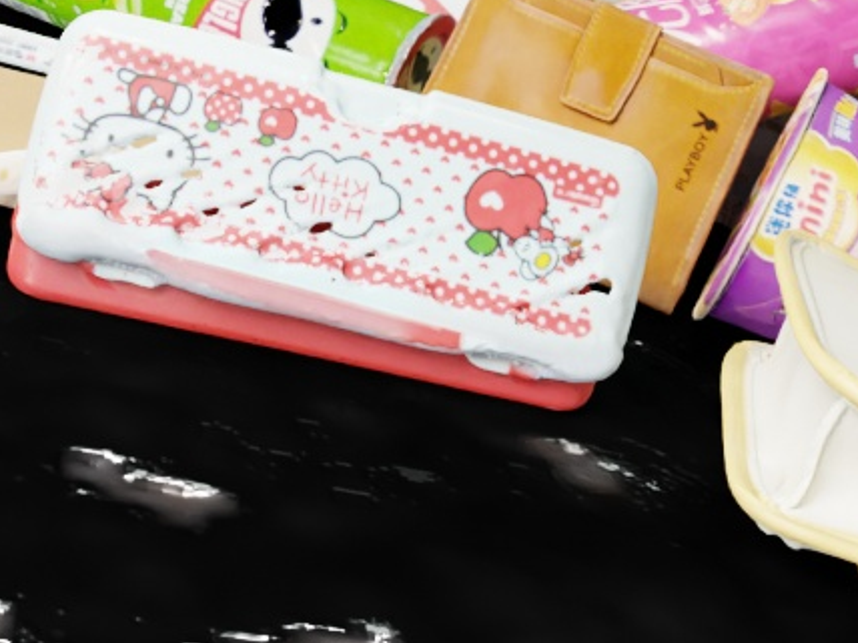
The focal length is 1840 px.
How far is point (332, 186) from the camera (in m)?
0.555
